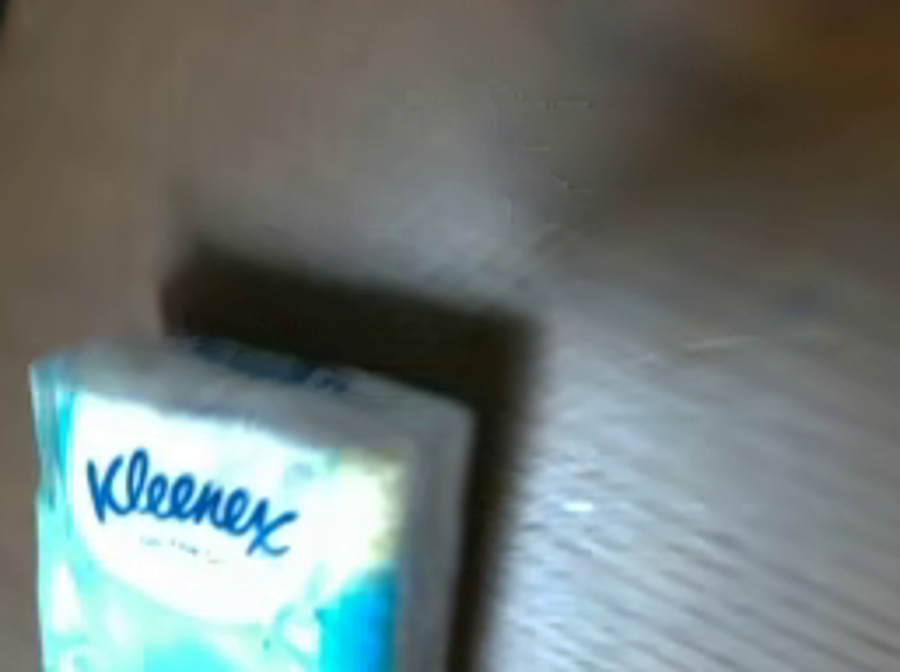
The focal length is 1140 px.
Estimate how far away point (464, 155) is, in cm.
13.9
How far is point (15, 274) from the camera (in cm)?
17.7
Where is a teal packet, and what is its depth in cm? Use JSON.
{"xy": [253, 474], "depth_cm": 13.2}
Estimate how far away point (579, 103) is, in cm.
13.1
